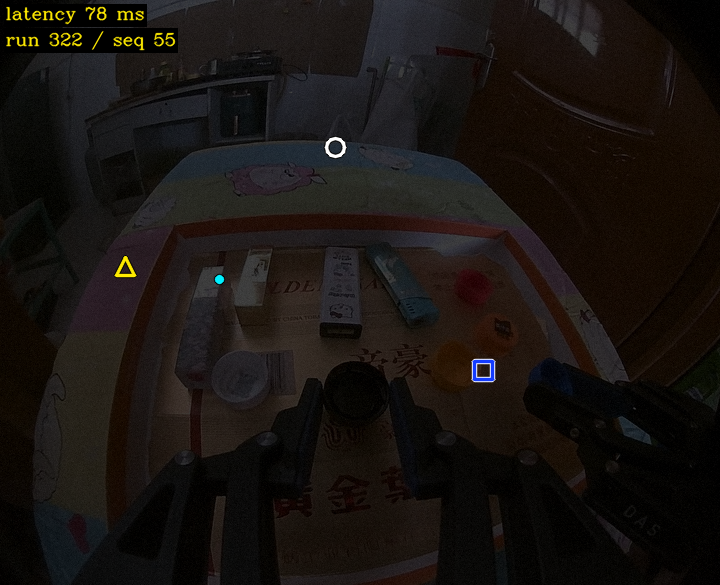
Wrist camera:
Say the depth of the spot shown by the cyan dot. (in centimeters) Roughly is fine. 16 cm
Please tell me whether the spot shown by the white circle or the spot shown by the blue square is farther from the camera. the spot shown by the white circle
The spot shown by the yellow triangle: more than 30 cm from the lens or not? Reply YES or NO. NO
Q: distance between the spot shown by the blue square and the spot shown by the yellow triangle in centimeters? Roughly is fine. 30 cm
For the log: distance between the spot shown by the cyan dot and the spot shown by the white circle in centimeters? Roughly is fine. 36 cm
